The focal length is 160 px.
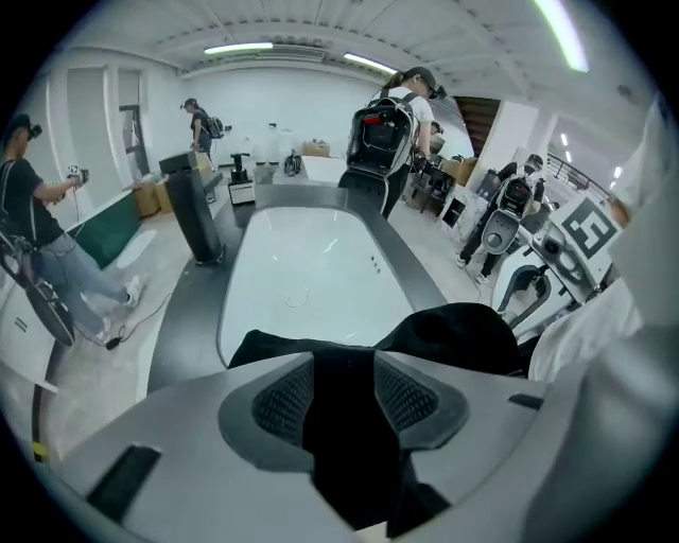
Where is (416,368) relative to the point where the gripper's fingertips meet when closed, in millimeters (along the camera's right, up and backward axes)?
(32, 2, 35)

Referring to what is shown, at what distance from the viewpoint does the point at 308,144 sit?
2.933 meters

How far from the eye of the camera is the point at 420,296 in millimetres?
283

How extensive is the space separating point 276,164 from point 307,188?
387.8 centimetres

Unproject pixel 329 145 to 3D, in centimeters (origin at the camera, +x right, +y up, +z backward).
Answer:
(-31.6, 304.0, -321.1)

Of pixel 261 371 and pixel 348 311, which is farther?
pixel 348 311

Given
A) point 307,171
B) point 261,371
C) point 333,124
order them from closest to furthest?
1. point 261,371
2. point 307,171
3. point 333,124

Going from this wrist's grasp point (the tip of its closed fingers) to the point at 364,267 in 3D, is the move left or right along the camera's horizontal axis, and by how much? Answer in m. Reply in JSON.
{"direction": "right", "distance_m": 0.045}

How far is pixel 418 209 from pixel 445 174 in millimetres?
848

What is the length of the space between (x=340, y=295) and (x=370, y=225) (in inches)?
8.29

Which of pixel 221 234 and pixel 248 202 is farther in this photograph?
pixel 248 202

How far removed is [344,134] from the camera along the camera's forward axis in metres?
3.097

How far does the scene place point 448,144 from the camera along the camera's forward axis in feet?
8.486

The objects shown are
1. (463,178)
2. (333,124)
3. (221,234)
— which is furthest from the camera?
(333,124)

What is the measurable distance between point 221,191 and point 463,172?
4174mm

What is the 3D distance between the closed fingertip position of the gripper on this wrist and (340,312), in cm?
28.8

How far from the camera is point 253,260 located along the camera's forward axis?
1.048 feet

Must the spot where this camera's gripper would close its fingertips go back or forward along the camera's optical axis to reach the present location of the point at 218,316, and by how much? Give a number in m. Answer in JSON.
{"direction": "forward", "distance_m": 0.077}

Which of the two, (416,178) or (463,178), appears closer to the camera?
(463,178)

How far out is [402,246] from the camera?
0.382 meters

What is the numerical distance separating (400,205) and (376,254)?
3019mm

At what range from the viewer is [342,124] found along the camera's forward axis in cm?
293.9

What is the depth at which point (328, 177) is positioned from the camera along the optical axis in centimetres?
141.5

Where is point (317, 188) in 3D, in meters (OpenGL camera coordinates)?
(-0.095, 0.327, -0.567)

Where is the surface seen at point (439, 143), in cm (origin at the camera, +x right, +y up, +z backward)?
(207.7, 279.2, -256.3)

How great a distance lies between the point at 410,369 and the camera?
7.7 centimetres

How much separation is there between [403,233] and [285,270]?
203.1cm
